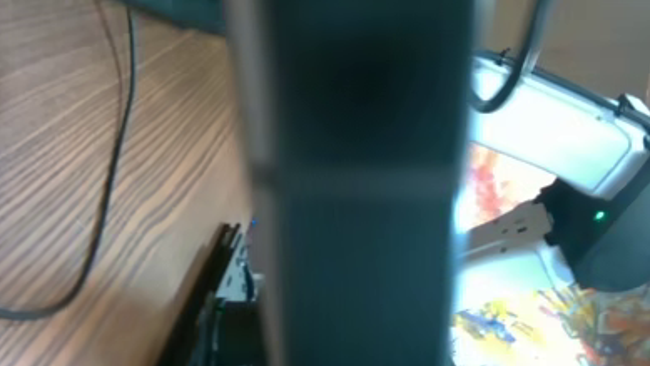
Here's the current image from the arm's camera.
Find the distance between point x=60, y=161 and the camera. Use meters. ~0.349 m
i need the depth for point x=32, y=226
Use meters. ~0.324 m
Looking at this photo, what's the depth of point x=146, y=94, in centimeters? ~45.9 cm
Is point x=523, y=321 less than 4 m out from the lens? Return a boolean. true
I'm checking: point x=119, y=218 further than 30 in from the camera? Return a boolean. false
